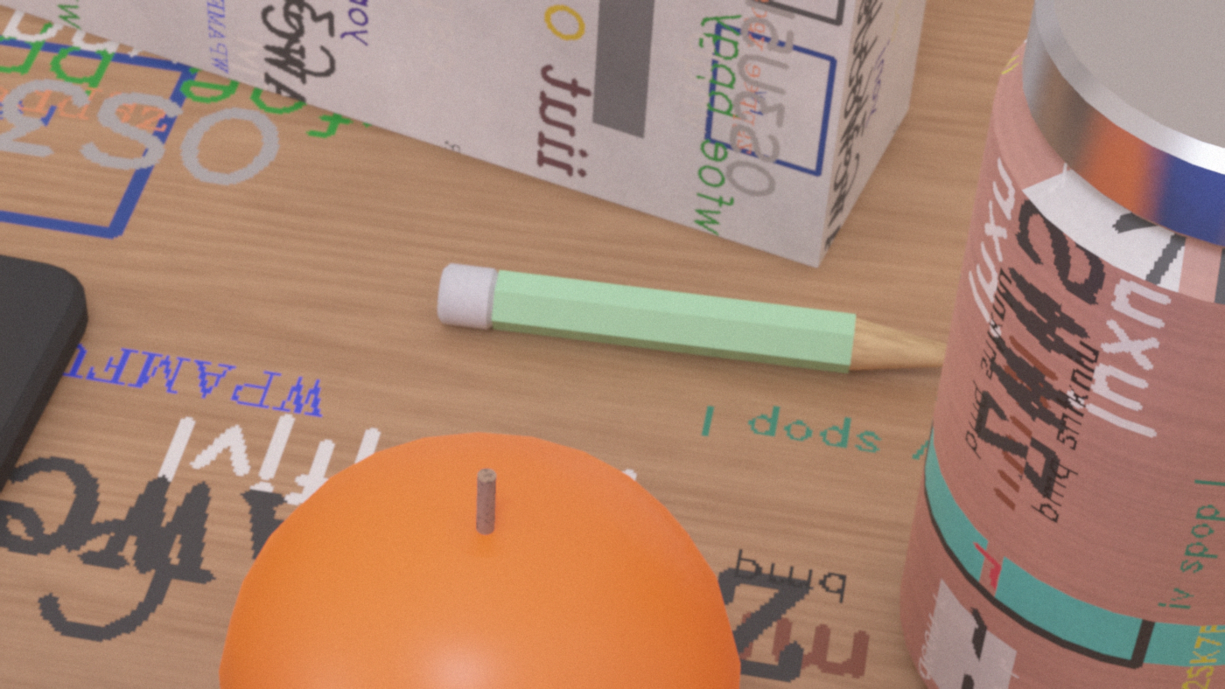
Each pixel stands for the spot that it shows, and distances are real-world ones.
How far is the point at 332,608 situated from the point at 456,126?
6.89 inches

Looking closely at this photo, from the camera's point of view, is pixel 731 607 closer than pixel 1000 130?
No

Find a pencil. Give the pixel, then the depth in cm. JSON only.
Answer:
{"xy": [676, 322], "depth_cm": 46.8}

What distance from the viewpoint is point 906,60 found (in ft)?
1.670

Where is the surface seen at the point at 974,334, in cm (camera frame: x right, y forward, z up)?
(5.0, 37.2, 0.1)

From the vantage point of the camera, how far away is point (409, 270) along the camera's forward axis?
0.487 meters

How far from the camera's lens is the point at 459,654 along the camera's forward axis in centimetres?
34.2

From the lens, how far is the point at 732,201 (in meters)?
0.490

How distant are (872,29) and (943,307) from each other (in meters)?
0.054

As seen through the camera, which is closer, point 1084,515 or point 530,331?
point 1084,515

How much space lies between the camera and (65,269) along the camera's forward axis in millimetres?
473

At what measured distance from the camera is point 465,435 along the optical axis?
1.226 ft

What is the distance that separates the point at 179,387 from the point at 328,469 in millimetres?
33

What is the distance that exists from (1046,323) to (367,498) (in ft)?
0.306

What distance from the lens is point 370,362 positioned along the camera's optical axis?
47.0 cm

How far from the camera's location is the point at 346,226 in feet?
1.624

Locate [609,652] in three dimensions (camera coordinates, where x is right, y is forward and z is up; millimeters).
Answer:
(0, 347, -40)
